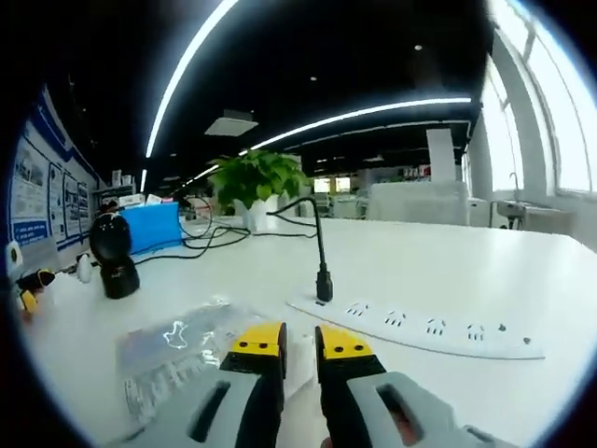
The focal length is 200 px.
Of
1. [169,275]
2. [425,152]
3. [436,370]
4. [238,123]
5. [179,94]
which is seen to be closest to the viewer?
[436,370]

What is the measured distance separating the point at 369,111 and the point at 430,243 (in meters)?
3.782

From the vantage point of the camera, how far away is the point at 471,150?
3.616 meters

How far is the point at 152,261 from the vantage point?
38.9 centimetres

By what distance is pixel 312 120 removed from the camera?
387.3 centimetres

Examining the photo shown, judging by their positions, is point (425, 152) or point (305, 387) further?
point (425, 152)

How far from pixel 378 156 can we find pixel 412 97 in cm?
236.5

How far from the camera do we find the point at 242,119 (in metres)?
3.314

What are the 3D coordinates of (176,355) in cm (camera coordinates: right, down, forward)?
(-10.7, 10.0, 10.8)

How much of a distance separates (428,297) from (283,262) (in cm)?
25.1

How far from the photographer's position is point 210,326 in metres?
0.154

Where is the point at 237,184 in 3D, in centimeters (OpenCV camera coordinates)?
(-24.7, -15.9, 62.9)

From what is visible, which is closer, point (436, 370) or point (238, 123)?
point (436, 370)

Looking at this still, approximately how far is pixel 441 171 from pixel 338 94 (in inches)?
118.45

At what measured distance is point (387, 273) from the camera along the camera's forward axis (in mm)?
271

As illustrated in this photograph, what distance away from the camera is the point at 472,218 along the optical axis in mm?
1778

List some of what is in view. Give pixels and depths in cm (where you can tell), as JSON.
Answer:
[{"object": "clear plastic sheet packet", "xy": [173, 350]}, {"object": "black dome-shaped scanner", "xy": [114, 254]}, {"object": "white tabletop", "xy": [485, 280]}, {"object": "potted green plant", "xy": [257, 183], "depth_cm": 62.3}, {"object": "white table", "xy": [448, 271], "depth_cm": 24.4}, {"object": "long white power strip", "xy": [420, 327], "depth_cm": 14.6}]

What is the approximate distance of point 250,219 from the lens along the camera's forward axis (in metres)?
0.705
